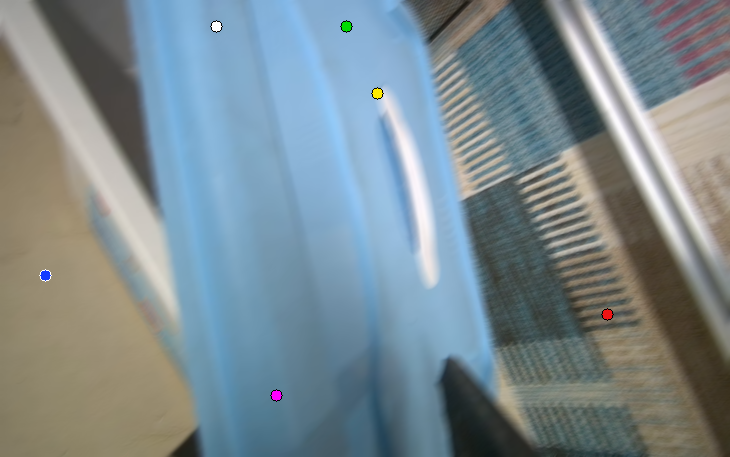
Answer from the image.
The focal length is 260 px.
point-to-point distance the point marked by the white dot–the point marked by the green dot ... 8.5 cm
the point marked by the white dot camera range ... 6.4 cm
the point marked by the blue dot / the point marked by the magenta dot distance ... 26.1 cm
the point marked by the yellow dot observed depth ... 14.8 cm
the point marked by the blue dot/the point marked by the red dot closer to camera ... the point marked by the blue dot
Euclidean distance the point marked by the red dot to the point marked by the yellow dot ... 46.4 cm
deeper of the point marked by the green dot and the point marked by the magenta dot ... the point marked by the green dot
